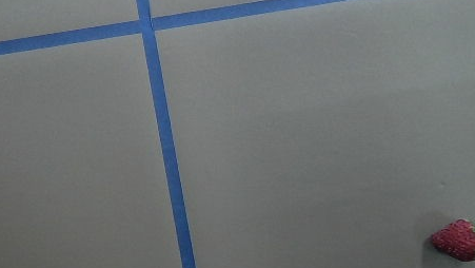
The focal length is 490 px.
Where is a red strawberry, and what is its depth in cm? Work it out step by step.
Position in the image: (460, 240)
Edges: (452, 256), (469, 222)
Span in the image = sqrt((469 - 452)**2 + (256 - 222)**2) = 38 px
Real span ~ 2.8 cm
Depth = focal length * real span / span in the image = 490 * 2.8 / 38 = 36.1 cm
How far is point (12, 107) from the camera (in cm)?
36.5
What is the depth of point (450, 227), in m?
0.367
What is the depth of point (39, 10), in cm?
36.8
